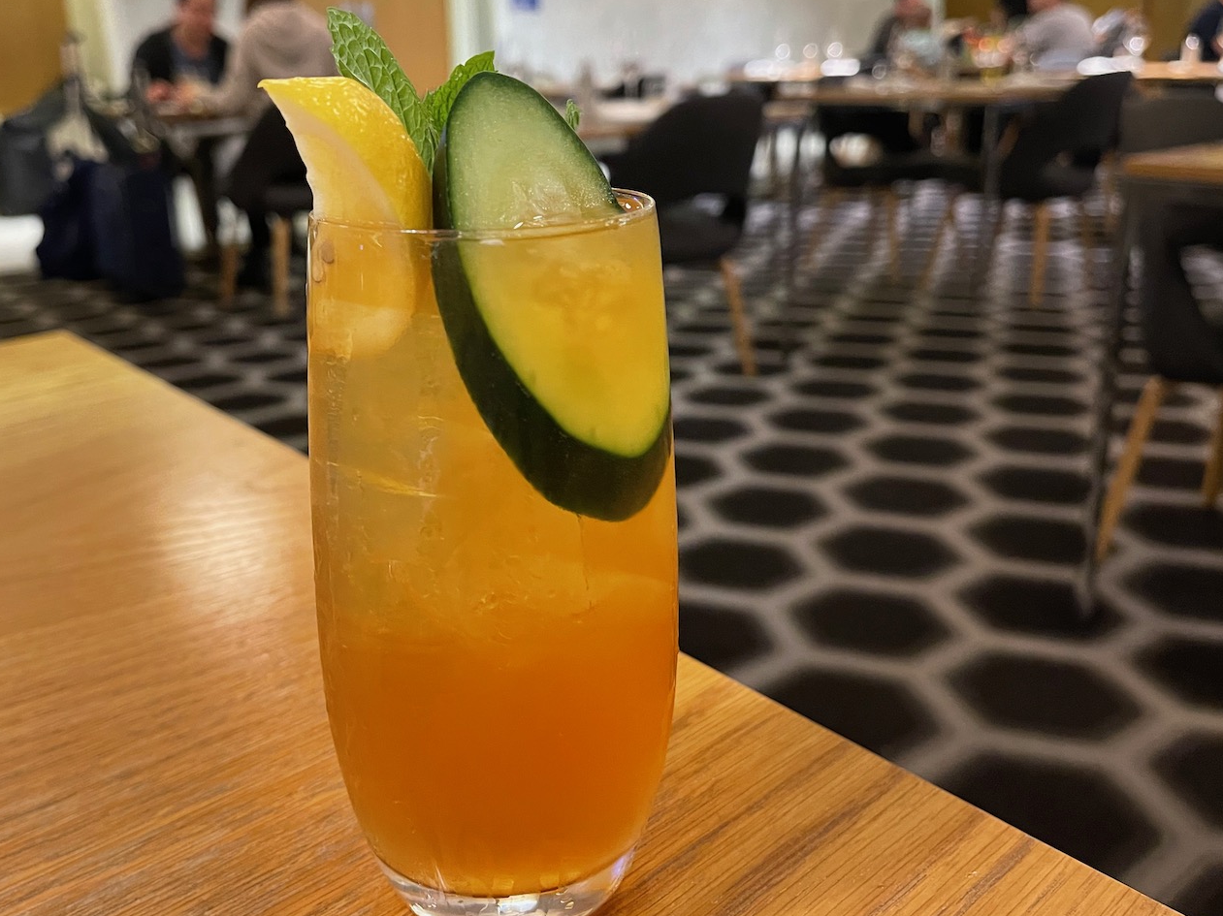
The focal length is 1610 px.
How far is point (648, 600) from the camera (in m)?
0.356
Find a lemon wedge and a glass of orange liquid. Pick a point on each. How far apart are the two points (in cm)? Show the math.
Lemon wedge: at (355, 195), depth ≈ 33.8 cm
Glass of orange liquid: at (495, 554), depth ≈ 33.7 cm
Gap across the image ≈ 8.1 cm
Depth gap = 33.8 - 33.7 = 0.1 cm
Straight-line distance = √(gap across the image² + depth gap²) = √(8.1² + 0.1²) = 8.1 cm
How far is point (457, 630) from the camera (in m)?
0.341
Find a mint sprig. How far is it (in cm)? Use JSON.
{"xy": [396, 83], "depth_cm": 35.6}
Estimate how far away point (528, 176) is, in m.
0.332
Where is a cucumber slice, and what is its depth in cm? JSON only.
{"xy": [550, 304], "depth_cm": 32.6}
